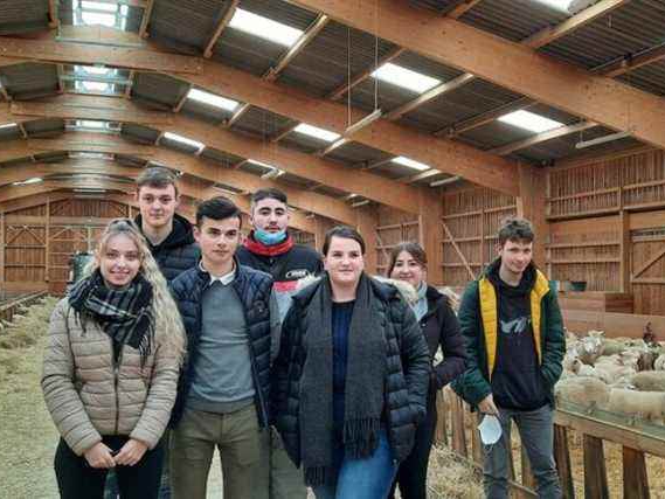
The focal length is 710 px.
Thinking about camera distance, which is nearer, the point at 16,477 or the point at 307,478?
the point at 307,478

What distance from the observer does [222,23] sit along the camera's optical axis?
434 inches

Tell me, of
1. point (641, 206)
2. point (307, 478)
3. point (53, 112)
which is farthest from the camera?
point (53, 112)

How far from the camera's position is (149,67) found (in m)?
12.7

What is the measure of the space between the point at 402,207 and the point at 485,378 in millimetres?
16017

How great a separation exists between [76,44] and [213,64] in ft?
7.52

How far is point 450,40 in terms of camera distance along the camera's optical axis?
9250 mm

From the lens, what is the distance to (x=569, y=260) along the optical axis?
14.5 meters

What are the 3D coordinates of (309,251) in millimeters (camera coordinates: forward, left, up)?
(3710, 120, -12)

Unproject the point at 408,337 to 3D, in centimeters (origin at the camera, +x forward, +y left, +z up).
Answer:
(278, -30, -34)

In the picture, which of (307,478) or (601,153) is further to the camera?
(601,153)

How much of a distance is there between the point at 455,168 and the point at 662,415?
9662 millimetres

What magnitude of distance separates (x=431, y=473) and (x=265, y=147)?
14.1 m

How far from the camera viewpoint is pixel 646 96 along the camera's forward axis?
33.3 feet

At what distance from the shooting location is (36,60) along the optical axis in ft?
39.9

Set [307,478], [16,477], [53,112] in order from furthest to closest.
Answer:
[53,112] > [16,477] > [307,478]

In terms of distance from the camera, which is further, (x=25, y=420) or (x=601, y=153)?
(x=601, y=153)

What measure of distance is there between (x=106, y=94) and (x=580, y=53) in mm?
11218

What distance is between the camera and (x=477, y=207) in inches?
702

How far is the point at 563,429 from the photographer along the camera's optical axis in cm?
377

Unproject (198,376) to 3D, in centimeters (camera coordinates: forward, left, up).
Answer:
(290, 54, -51)

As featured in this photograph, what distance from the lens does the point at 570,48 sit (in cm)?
947

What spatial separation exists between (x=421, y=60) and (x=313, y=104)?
3.46 metres
